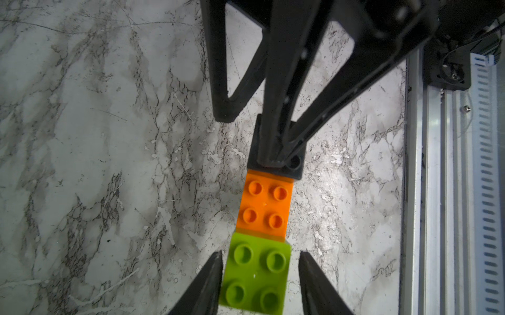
> If the lime brick seen at (255, 275) stays put and the metal rail seen at (437, 191) is nudged so they separate, which way is the metal rail seen at (437, 191) nudged, left or right, as the camera sees it?
right
> Which direction, left or right, is a sideways-moving arm going if it passes over the lime brick seen at (255, 275) before the metal rail seen at (437, 191)?
right
> If you ran a tape measure from the lens to each object, which of the metal rail seen at (437, 191) or the lime brick seen at (255, 275) would give the smaller reading?
the lime brick
> Would the lime brick seen at (255, 275) need a longer hook than the metal rail seen at (437, 191) to pull it in to the camera?
no
